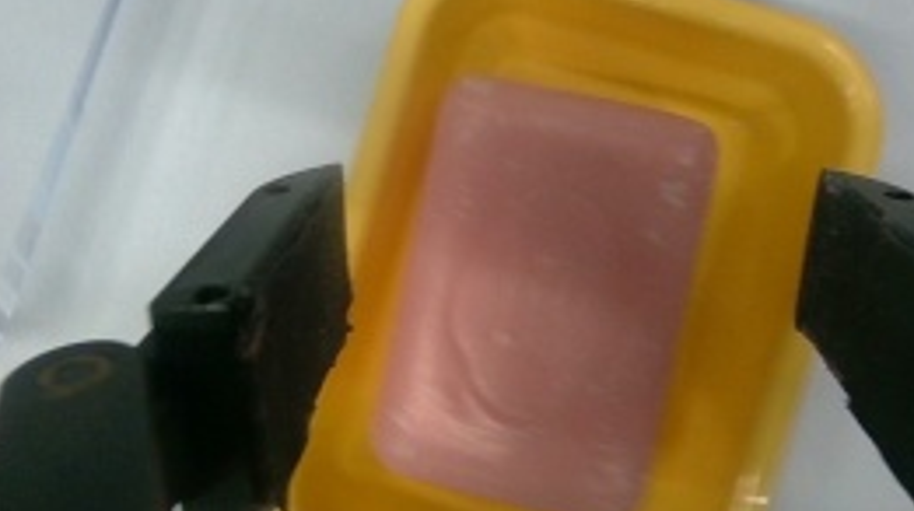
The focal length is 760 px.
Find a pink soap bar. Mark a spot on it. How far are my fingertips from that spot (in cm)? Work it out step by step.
Where the fingertips would meet: pixel (559, 232), depth ≈ 11.2 cm
Pink soap bar: pixel (565, 197), depth ≈ 13.4 cm
Ahead = object depth - fingertip depth = 13.4 - 11.2 = 2.2 cm
Right of the fingertips ≈ 0.3 cm
Down from the fingertips ≈ -0.5 cm
Straight-line distance = sqrt(ahead^2 + right^2 + down^2) = sqrt(2.2^2 + 0.3^2 + (-0.5)^2) = 2.3 cm
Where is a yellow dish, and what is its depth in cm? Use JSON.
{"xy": [530, 12], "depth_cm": 15.3}
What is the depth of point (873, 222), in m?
0.09
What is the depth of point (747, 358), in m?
0.15
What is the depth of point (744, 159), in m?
0.16
